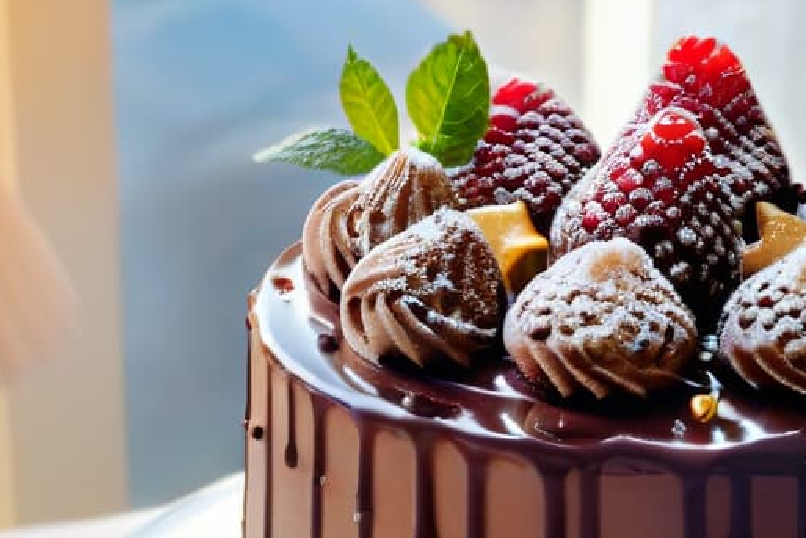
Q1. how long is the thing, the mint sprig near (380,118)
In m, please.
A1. 0.043 m.

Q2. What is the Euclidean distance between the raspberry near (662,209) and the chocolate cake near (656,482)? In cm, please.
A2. 5.7 cm.

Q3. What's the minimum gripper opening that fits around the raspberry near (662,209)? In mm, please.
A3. 30 mm.

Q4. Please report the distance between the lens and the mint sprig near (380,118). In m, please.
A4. 0.539 m.

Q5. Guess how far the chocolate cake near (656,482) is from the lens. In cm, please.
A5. 47.3 cm.

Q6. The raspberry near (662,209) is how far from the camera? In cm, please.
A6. 50.8 cm.

